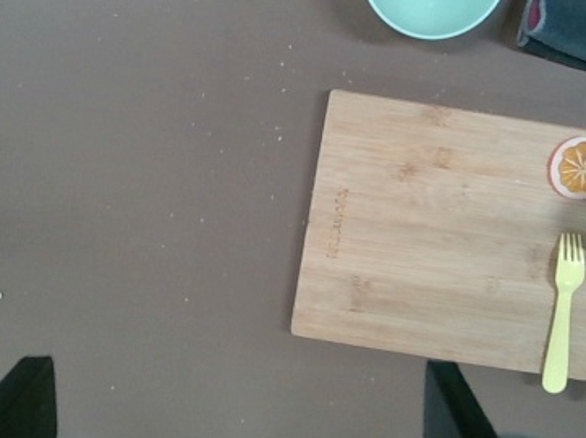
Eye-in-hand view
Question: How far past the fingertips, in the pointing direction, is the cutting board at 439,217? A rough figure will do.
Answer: The remaining forward travel before the fingers are even with the cutting board at 439,217 is 41 cm.

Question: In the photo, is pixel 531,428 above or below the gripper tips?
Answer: Pixel 531,428 appears below the gripper tips in the photo.

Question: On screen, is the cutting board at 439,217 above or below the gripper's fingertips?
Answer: The cutting board at 439,217 appears above the gripper's fingertips in the picture.

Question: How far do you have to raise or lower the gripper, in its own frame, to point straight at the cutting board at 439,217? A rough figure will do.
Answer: The gripper's vertical error to the cutting board at 439,217, expressed in its own frame, is 5 cm down.

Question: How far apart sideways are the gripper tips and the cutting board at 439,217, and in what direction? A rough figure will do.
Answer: The lateral offset of the cutting board at 439,217 from the gripper fingertips is 15 cm to the right.

